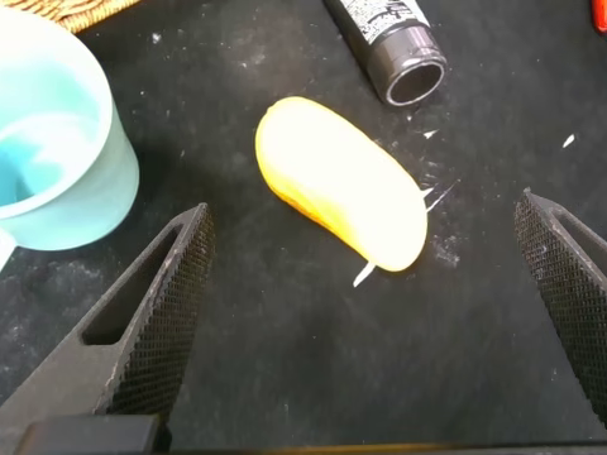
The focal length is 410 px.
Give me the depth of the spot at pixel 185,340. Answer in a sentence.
Along the camera's viewing axis, the spot at pixel 185,340 is 3.8 inches out.

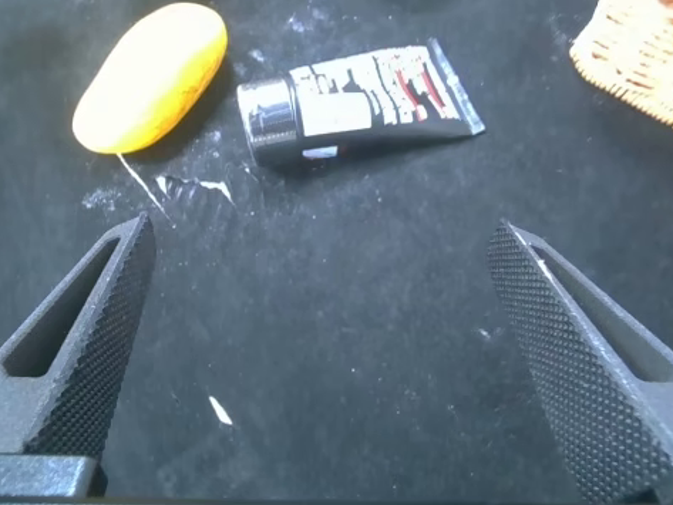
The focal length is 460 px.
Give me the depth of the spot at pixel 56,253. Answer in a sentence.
Along the camera's viewing axis, the spot at pixel 56,253 is 11.2 inches out.

